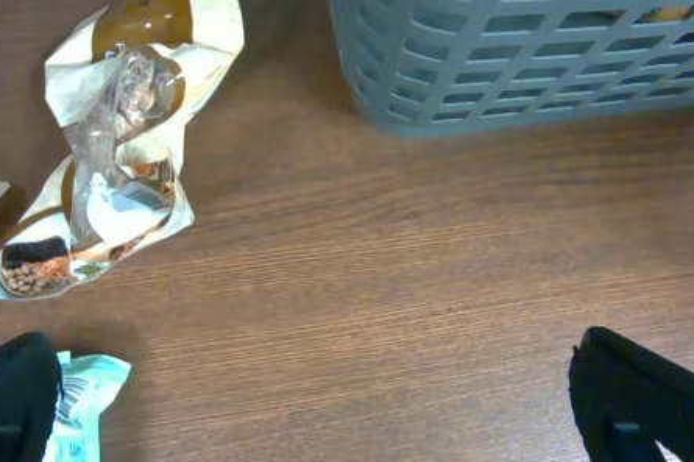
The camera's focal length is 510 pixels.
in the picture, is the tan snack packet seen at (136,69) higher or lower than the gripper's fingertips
higher
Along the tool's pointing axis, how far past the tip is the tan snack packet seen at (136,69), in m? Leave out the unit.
0.226
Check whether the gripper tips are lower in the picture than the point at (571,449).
no
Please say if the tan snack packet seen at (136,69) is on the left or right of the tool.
left
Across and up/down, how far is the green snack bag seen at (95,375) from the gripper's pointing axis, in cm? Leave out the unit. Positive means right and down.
[-11.8, 13.0]
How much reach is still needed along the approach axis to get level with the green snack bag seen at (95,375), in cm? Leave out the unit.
11.7
